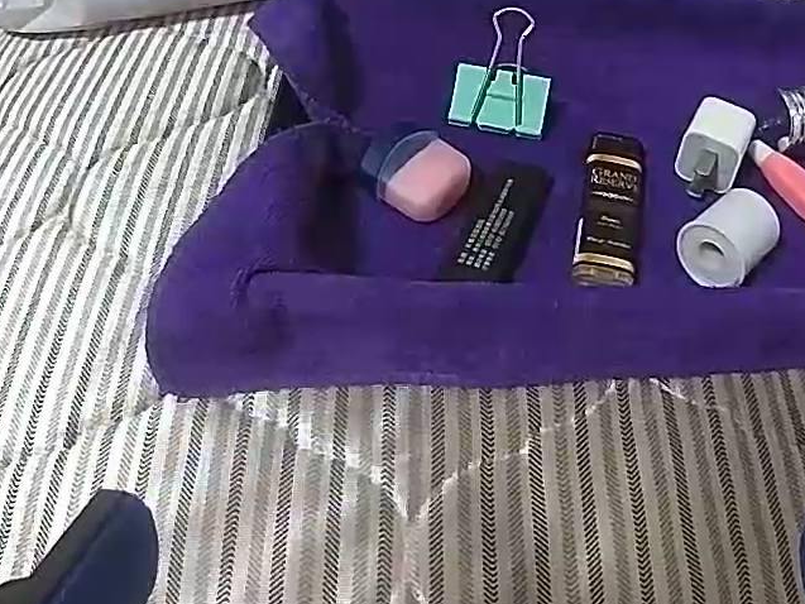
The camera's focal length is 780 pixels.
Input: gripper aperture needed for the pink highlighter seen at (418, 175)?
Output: 1.6 inches
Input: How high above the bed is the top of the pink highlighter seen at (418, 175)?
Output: 1.0 inches
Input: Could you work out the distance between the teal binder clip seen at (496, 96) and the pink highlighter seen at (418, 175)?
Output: 2.5 inches
